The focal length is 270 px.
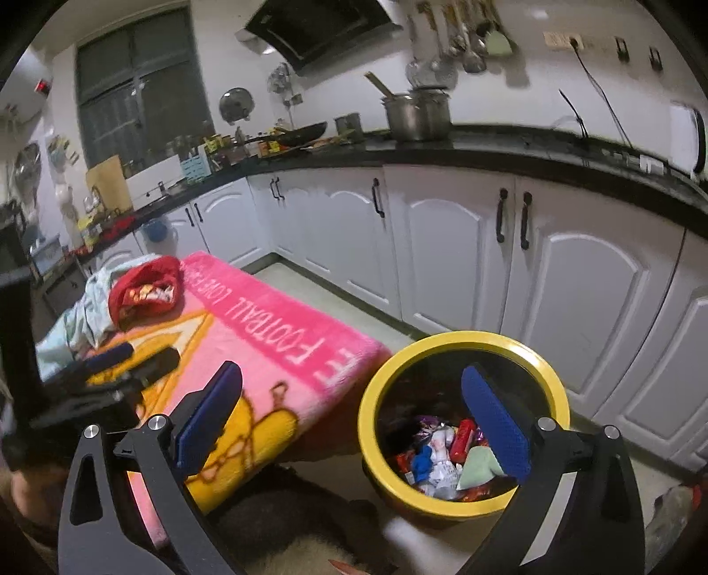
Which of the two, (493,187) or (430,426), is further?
(493,187)

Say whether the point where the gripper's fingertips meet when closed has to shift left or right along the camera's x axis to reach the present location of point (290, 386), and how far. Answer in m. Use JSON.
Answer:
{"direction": "left", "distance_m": 0.075}

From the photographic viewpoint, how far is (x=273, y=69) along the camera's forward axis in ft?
5.270

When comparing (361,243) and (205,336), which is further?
(361,243)

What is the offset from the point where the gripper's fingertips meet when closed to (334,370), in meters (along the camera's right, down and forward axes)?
(-0.023, 0.062, 0.197)

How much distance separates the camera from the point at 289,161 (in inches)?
42.74

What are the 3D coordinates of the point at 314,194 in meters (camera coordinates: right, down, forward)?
(-0.154, -0.400, 1.078)

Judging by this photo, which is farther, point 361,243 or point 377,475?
point 361,243

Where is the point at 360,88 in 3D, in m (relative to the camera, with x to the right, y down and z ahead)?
(0.050, -1.114, 1.195)

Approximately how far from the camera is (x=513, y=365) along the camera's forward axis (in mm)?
338

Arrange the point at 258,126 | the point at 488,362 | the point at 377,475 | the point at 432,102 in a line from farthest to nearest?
the point at 258,126
the point at 432,102
the point at 488,362
the point at 377,475

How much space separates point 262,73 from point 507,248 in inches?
95.52

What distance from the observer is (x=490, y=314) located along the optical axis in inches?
26.71

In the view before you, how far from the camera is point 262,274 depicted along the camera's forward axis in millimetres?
1844

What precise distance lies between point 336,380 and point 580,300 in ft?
1.749

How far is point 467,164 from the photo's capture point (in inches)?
19.91

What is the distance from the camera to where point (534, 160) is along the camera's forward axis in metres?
0.378

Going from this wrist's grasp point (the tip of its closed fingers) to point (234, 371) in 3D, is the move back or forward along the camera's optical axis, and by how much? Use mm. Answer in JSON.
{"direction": "back", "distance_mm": 23}

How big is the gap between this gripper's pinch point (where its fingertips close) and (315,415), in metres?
0.203

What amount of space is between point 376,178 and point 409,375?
59.6cm

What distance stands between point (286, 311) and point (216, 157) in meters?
1.961

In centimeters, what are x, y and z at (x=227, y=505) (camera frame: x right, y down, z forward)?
(-14.5, 25.1, 21.6)

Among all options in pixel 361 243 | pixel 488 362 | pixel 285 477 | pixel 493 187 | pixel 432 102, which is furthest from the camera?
pixel 361 243

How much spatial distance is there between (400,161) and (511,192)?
1.006 ft

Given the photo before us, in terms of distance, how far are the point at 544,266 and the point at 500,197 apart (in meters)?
0.181

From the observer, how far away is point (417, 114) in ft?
2.301

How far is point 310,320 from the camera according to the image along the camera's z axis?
0.415 metres
